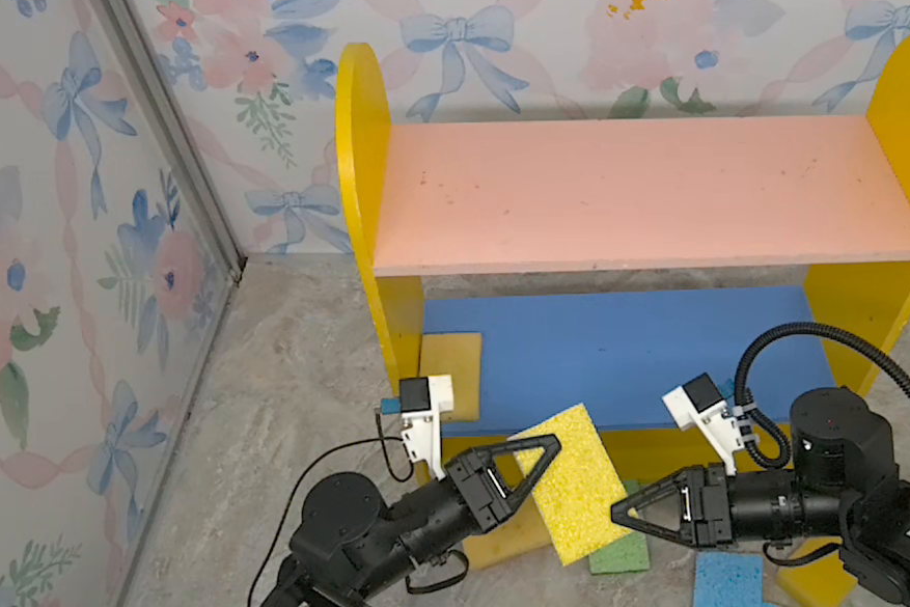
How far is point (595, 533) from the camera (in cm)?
66.0
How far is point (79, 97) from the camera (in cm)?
88.4
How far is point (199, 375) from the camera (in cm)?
115.1
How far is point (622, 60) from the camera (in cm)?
100.3
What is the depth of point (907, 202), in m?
0.719
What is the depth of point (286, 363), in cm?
110.7
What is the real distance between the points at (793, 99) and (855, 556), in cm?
68.9
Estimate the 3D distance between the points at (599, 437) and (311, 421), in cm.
51.4
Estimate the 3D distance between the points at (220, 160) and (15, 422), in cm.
49.7
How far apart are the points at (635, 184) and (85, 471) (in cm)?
70.3
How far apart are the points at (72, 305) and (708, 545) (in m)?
0.736
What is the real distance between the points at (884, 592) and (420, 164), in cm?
54.9
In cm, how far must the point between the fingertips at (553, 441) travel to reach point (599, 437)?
4.1
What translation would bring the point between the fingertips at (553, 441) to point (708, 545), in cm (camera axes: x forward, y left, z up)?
-7.9, -12.3, -7.2
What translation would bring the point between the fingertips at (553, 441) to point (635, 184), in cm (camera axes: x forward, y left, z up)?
3.7, -7.7, 23.7
